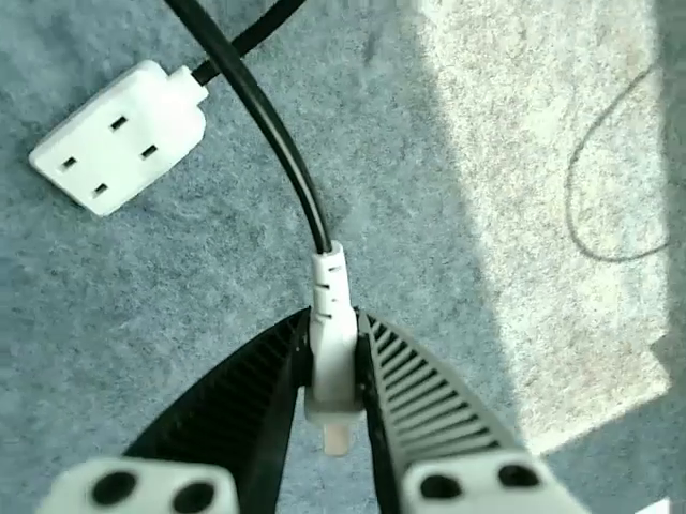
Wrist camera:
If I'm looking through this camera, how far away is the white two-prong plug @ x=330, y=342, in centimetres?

11.8

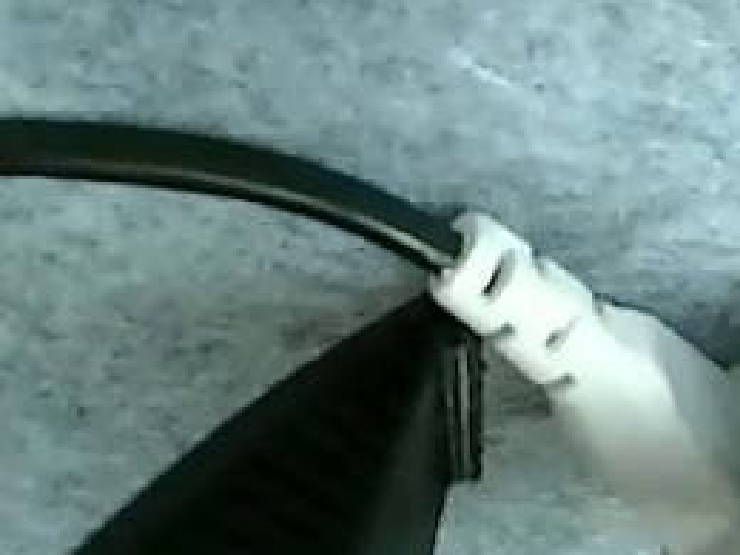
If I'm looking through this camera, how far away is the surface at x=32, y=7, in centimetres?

10.5

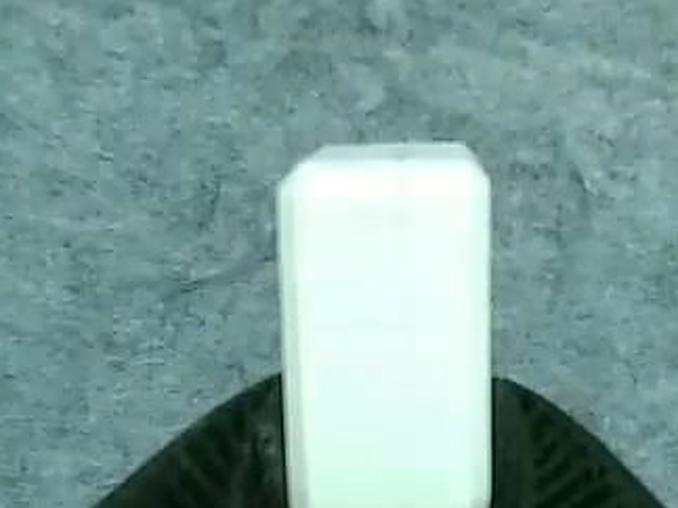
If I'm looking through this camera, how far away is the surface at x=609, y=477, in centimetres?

10.6

